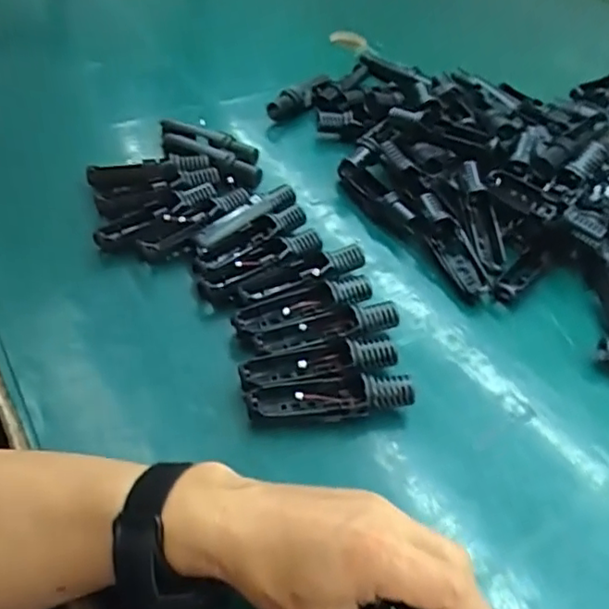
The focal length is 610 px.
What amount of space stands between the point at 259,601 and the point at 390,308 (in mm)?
269

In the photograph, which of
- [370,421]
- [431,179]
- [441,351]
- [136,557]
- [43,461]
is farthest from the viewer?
[431,179]

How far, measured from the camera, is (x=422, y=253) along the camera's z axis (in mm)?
598

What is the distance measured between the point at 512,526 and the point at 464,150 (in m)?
0.382

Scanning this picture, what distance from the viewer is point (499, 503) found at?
0.419m

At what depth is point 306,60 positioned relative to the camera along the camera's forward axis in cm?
96.5

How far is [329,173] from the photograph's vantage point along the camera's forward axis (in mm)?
671

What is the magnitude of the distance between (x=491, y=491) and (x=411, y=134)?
0.428 meters

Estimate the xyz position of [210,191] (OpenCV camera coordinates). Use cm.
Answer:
(-9.3, -11.2, 59.9)

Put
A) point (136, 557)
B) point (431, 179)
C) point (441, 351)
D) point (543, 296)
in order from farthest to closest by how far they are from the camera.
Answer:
point (431, 179) → point (543, 296) → point (441, 351) → point (136, 557)

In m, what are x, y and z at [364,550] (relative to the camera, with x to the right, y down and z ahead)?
(0.028, 0.115, 0.284)

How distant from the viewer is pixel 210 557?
0.300 metres

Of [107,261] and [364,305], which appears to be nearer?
[364,305]

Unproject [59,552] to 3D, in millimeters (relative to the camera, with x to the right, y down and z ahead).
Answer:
(-127, 128, 312)

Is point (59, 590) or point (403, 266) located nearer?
point (59, 590)

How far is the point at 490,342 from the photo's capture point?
1.715ft

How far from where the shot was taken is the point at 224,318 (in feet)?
1.679

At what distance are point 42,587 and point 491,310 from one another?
41.7 centimetres

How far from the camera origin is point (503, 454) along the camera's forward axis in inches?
17.43

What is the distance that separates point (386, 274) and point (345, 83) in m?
0.354

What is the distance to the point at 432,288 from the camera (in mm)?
571

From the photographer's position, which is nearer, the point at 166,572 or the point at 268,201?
the point at 166,572

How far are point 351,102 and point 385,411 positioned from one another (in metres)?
0.448
